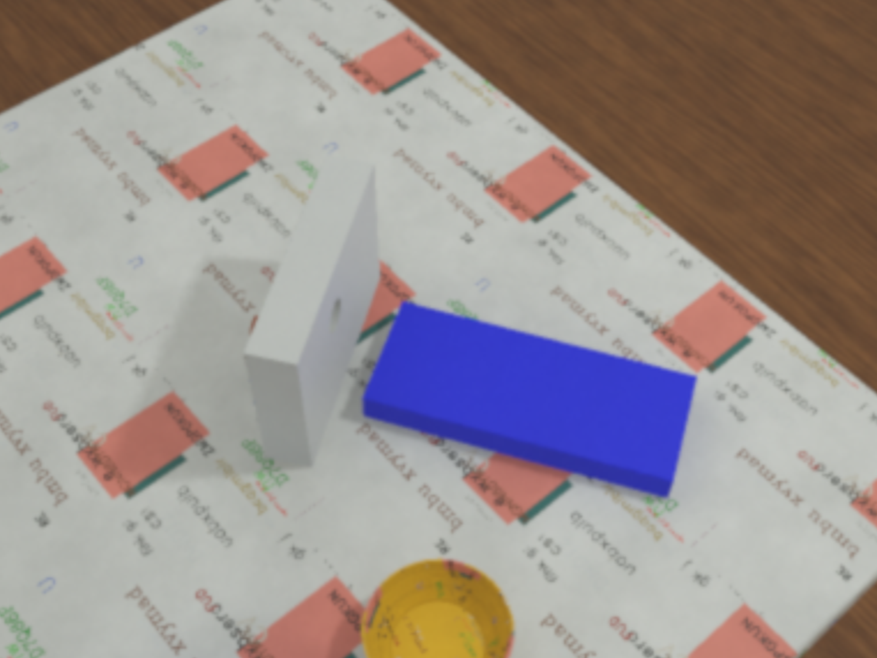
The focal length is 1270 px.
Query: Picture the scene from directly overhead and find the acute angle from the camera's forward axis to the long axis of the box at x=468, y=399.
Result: approx. 73°
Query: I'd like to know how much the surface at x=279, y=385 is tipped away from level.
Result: approx. 90°
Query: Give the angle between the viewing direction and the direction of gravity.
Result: approx. 36°
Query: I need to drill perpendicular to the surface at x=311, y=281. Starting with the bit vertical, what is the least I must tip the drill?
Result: approx. 1°
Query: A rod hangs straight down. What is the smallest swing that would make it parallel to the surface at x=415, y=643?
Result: approx. 90°
